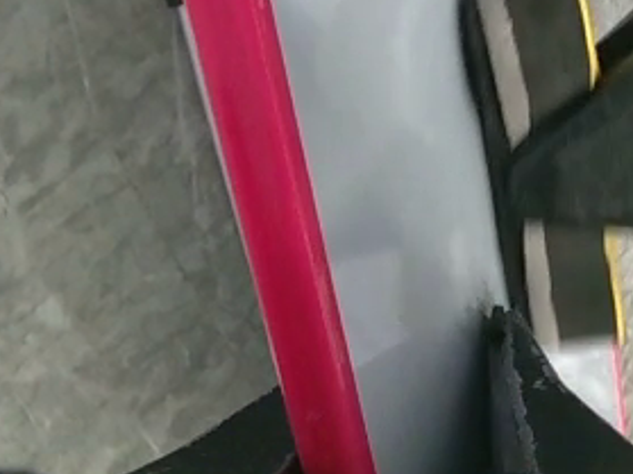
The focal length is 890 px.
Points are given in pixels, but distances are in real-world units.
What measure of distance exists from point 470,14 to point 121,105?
0.164 m

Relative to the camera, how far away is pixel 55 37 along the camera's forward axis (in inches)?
10.67

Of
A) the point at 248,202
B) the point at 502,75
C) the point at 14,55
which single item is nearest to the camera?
the point at 248,202

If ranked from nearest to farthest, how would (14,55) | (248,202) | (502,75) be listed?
1. (248,202)
2. (502,75)
3. (14,55)

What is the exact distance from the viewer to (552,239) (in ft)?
0.495

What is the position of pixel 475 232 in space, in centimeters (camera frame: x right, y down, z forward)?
(2.6, -0.1, 14.1)

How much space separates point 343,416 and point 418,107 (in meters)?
0.050

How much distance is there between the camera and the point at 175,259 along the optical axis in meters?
0.299

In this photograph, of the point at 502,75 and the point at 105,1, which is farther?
the point at 105,1

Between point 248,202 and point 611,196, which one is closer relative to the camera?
point 248,202

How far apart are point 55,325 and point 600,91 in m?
0.198

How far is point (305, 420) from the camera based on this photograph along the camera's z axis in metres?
0.086

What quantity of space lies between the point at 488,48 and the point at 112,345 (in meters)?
0.189

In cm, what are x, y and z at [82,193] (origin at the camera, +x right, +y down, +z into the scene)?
(-6.8, -1.3, 28.1)

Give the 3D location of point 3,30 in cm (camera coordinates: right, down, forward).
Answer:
(-8.6, -5.8, 26.4)

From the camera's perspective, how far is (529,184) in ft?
0.474

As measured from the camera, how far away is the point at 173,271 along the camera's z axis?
0.980 feet

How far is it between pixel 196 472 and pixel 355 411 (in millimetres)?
15

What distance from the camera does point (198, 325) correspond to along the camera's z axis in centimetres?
30.6

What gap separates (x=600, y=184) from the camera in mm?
140

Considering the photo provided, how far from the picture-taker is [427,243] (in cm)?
11.8

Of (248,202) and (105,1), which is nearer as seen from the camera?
(248,202)
